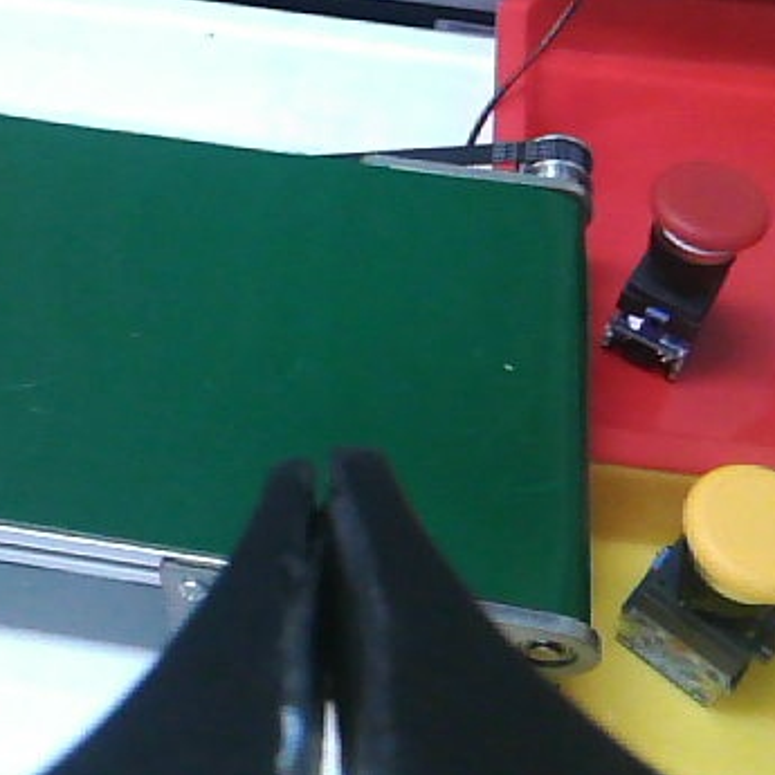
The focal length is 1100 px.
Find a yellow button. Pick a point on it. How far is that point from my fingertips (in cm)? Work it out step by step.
Where the fingertips would meet: pixel (345, 545), depth ≈ 11.7 cm
Yellow button: pixel (755, 531), depth ≈ 28.8 cm
Forward = object depth - fingertip depth = 28.8 - 11.7 = 17.1 cm
Right of the fingertips ≈ 11.1 cm
Down from the fingertips ≈ 4.3 cm
Straight-line distance = √(forward² + right² + down²) = √(17.1² + 11.1² + 4.3²) = 20.8 cm
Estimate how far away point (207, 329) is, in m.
0.332
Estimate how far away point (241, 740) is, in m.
0.066
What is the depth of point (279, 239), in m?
0.355
